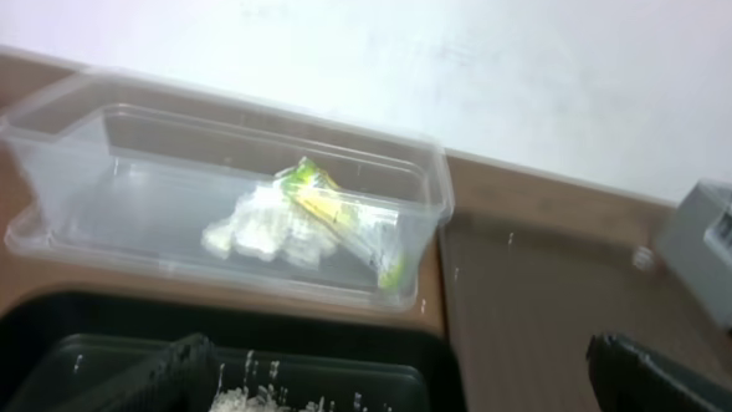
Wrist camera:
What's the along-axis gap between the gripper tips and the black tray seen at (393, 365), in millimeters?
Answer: 146 mm in the pointing direction.
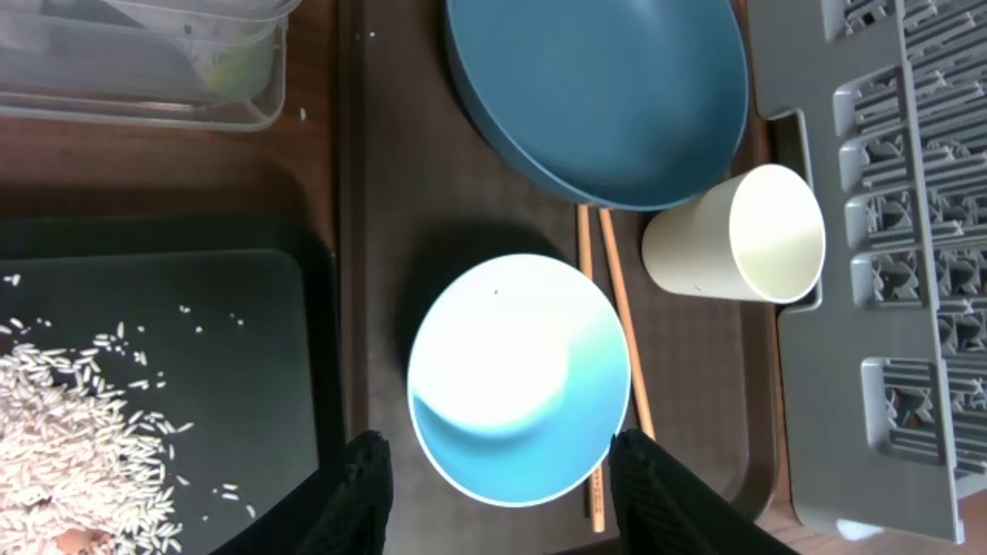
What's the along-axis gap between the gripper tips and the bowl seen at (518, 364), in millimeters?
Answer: 166 mm in the pointing direction.
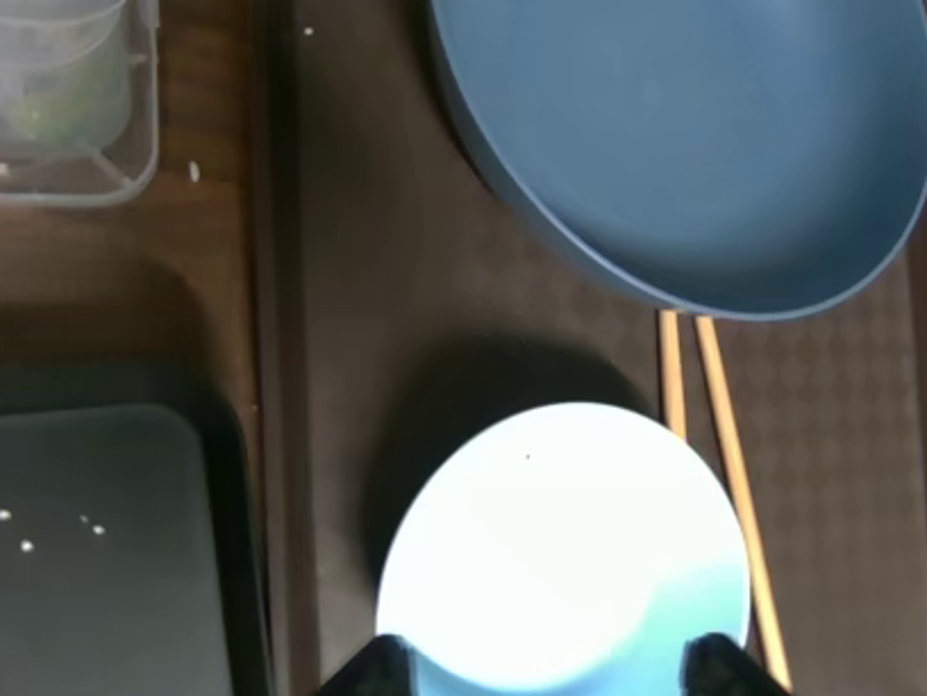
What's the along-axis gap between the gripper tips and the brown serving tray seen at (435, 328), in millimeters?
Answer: 164 mm in the pointing direction.
